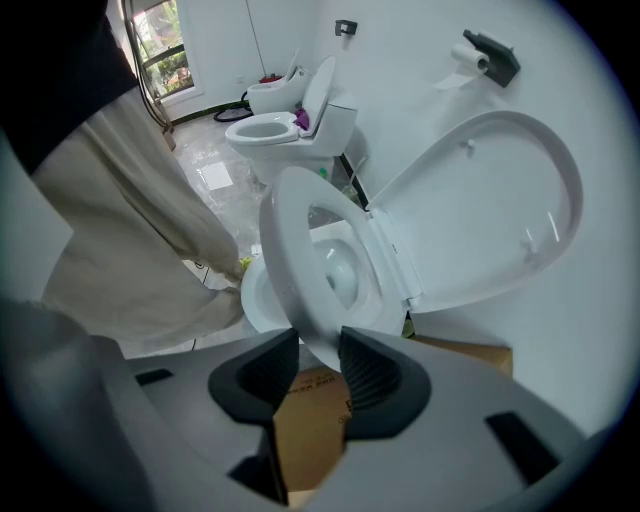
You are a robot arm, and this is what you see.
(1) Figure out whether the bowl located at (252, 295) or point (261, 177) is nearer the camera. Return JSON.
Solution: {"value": "bowl located at (252, 295)"}
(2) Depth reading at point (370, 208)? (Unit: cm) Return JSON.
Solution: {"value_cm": 50.4}
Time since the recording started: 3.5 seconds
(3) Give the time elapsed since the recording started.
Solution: 3.5 seconds
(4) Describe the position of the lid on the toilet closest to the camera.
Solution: The lid is raised, leaving the toilet open.
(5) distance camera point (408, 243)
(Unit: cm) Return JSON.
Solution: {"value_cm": 43.7}
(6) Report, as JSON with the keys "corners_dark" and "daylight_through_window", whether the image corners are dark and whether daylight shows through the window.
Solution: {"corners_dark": true, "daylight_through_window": true}
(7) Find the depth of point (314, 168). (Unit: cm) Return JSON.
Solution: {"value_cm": 93.0}
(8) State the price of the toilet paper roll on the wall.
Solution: Can't tell from the photo.
